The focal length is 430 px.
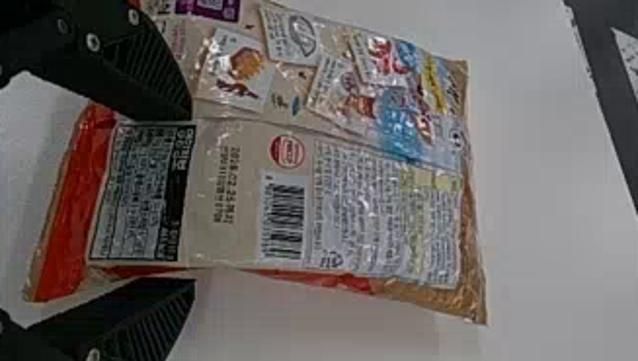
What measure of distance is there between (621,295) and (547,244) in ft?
0.263

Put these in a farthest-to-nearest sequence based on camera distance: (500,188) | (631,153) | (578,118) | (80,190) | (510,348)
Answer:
(631,153)
(578,118)
(500,188)
(510,348)
(80,190)

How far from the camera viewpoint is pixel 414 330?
23.7 cm

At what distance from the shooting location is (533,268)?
0.294 meters

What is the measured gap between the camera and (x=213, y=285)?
207mm

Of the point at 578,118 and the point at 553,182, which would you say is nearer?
the point at 553,182

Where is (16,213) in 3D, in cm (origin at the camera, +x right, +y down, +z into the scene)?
(-12.9, 1.4, 18.5)

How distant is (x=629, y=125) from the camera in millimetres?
1952

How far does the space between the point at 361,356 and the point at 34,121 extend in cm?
19.7

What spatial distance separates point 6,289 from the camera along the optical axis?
0.569 ft

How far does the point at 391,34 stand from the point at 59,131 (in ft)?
0.796

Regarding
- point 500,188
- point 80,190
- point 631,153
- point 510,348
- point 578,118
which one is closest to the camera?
point 80,190

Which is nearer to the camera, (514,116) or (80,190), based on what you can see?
(80,190)

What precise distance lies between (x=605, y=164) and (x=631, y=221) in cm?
5.6

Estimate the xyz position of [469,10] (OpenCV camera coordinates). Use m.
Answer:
(0.141, -0.159, 0.397)

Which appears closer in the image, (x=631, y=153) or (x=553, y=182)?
(x=553, y=182)

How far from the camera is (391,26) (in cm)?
34.3

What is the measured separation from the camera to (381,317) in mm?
232

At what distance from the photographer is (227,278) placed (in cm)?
21.1

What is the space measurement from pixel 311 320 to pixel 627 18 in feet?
10.040

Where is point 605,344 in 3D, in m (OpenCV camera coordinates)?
(0.208, 0.119, 0.292)

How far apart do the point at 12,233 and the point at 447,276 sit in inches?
8.00

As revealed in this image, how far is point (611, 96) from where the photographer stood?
78.93 inches
